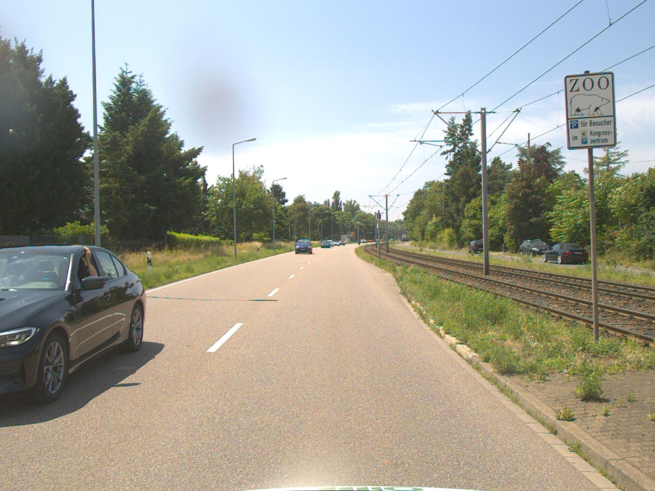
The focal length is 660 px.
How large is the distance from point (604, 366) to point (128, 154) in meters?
52.3

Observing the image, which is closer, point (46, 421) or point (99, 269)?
point (46, 421)

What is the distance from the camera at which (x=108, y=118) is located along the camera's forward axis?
58319mm

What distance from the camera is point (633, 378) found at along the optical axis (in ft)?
22.2

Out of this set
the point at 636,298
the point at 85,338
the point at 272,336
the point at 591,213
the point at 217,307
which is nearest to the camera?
the point at 85,338

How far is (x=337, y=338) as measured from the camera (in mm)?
10554

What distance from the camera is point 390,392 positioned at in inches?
271

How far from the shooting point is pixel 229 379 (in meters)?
7.59

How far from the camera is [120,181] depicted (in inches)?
2198

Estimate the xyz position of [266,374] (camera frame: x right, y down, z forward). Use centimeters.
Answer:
(-71, 144, 772)

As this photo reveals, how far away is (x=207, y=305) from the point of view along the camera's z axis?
1602 cm

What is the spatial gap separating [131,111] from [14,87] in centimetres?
2858

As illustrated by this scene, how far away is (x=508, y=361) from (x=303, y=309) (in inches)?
319

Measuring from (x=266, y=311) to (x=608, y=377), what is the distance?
8.71 meters

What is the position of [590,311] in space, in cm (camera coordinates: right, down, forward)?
(607, 147, 1518)

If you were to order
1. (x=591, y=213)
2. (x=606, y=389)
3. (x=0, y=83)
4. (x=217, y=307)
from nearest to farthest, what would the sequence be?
(x=606, y=389) < (x=217, y=307) < (x=0, y=83) < (x=591, y=213)

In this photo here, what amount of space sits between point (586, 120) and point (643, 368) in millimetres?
3063

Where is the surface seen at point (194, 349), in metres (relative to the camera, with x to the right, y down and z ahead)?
(-1.91, 1.42, 9.53)

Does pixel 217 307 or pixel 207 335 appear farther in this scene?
pixel 217 307

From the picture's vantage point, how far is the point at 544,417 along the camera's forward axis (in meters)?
5.82

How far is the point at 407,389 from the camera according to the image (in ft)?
23.0

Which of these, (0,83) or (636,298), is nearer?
(636,298)

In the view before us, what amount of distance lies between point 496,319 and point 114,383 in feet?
21.0
